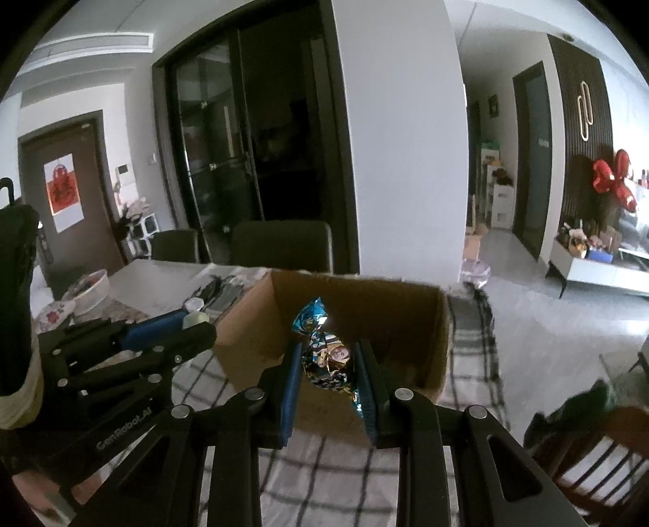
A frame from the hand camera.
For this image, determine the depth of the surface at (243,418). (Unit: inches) Roughly 2.5 inches.
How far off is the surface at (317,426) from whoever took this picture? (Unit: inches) Maybe 9.8 inches.
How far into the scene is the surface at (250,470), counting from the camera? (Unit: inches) It's about 1.8 inches away.
